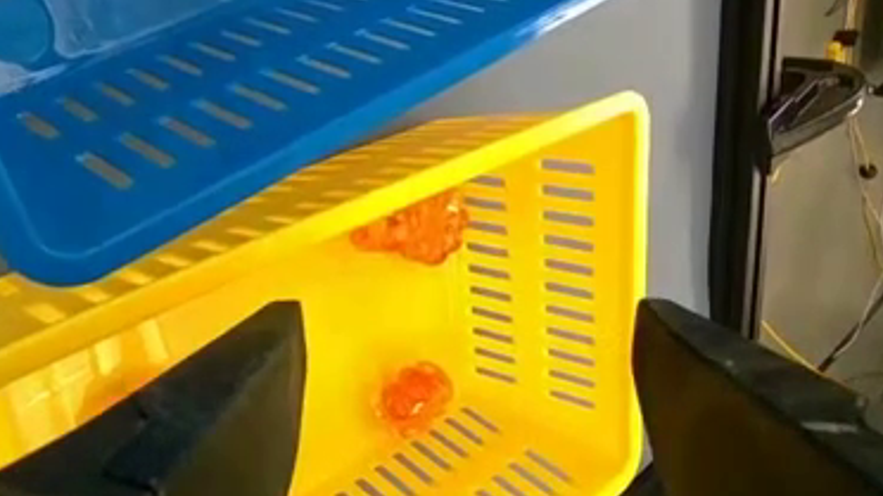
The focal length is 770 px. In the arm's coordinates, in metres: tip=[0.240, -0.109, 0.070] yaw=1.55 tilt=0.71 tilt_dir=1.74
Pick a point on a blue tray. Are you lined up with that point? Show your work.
Blue tray: pixel (361, 53)
Spot straight below the gripper: (212, 231)
Offset right in the picture ~ 0.013 m
Offset up in the picture ~ 0.038 m
Picture right, in the arm's axes = (cos(yaw), sin(yaw)) = (cos(1.55), sin(1.55)) = (0.021, 1.000)
Picture up, in the arm's axes = (-sin(yaw), cos(yaw)) = (-1.000, 0.021)
Move = offset right * picture right + offset up * picture up = 0.013 * (0.021, 1.000) + 0.038 * (-1.000, 0.021) = (-0.038, 0.014) m
Target = tip + move = (0.240, -0.109) + (-0.038, 0.014) = (0.202, -0.095) m
Distance to move = sqrt((-0.038)**2 + 0.014**2) = 0.040 m
Lined up (within 0.02 m)? 0.040 >= 0.02, so no
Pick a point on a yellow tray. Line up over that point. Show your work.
Yellow tray: pixel (525, 335)
Spot straight below the gripper: (212, 231)
Offset right in the picture ~ 0.087 m
Offset up in the picture ~ -0.043 m
Picture right, in the arm's axes = (cos(yaw), sin(yaw)) = (cos(1.55), sin(1.55)) = (0.021, 1.000)
Picture up, in the arm's axes = (-sin(yaw), cos(yaw)) = (-1.000, 0.021)
Move = offset right * picture right + offset up * picture up = 0.087 * (0.021, 1.000) + (-0.043) * (-1.000, 0.021) = (0.045, 0.086) m
Target = tip + move = (0.240, -0.109) + (0.045, 0.086) = (0.285, -0.023) m
Distance to move = sqrt(0.045**2 + 0.086**2) = 0.097 m
Lined up before moving (within 0.02 m)? 0.097 >= 0.02, so no
